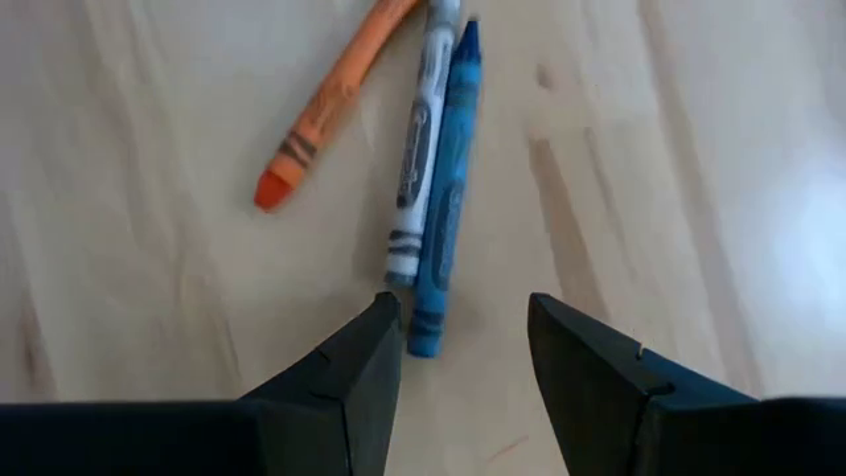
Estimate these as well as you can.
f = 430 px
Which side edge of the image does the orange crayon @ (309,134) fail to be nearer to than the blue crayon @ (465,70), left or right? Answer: right
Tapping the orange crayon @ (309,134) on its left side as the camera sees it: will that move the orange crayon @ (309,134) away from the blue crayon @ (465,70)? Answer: no
